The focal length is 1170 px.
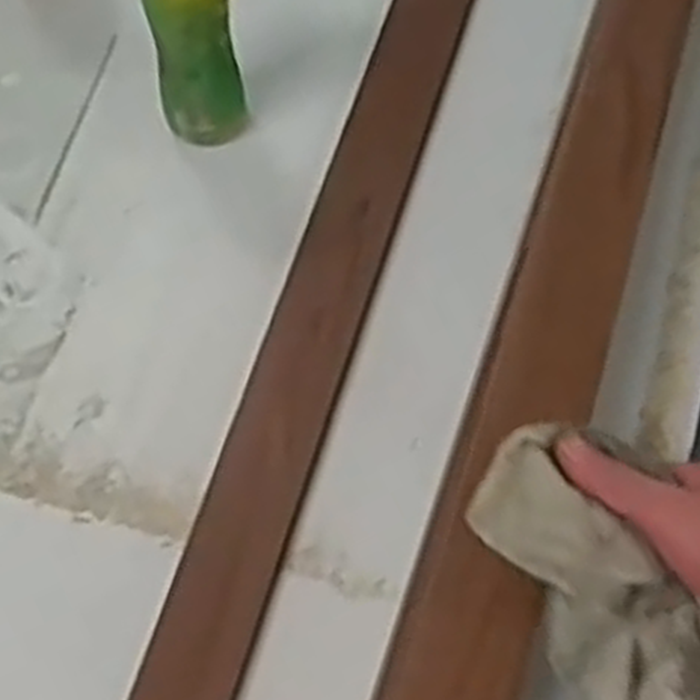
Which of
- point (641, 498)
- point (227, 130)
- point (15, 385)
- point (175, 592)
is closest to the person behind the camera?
point (641, 498)

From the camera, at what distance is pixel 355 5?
37.33 inches

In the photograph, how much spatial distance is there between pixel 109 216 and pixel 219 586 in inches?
11.73

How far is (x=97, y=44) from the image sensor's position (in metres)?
0.917

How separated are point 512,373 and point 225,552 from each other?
19.8cm

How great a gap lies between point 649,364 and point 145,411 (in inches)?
12.77

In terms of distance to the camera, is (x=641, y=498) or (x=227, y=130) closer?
(x=641, y=498)

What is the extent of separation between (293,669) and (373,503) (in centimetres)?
11.9

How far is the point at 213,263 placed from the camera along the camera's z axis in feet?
2.672

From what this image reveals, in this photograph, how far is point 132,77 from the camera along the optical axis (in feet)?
2.929

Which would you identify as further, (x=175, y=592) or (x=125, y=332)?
(x=125, y=332)

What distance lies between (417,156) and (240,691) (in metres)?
0.399

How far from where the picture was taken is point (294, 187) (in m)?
0.834

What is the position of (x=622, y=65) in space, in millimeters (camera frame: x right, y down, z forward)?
(164, -171, 741)

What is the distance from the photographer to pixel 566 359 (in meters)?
0.620

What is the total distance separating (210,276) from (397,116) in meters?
0.179

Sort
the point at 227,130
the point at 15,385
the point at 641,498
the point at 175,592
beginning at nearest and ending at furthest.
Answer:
the point at 641,498 → the point at 175,592 → the point at 15,385 → the point at 227,130

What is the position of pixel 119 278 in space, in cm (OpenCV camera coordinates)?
(-16.0, -4.9, 81.1)

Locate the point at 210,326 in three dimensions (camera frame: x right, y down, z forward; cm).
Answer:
(-9.5, -1.5, 79.3)

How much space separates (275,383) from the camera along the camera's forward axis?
0.732 m

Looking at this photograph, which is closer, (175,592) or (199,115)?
(175,592)

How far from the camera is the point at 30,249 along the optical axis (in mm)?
824

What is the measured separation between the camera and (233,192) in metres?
0.836
